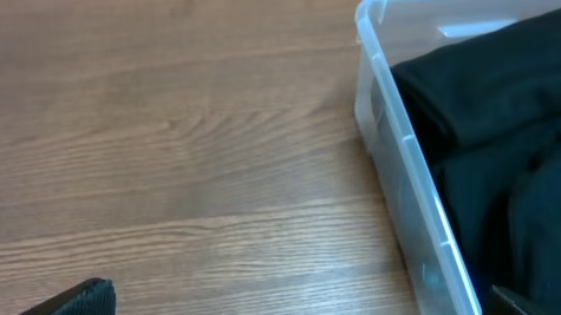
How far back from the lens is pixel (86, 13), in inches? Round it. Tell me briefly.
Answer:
The z-distance from the camera to pixel (86, 13) is 21 in.
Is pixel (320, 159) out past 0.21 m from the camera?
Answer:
yes
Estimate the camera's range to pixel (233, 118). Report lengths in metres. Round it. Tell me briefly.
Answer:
Pixel (233, 118) has a depth from the camera of 0.45 m.
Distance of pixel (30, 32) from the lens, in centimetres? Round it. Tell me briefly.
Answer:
The distance between the lens and pixel (30, 32) is 52 cm.
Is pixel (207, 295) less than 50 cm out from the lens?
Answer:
yes
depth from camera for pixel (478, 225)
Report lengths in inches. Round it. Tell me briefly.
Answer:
Pixel (478, 225) appears at a camera distance of 11 in.
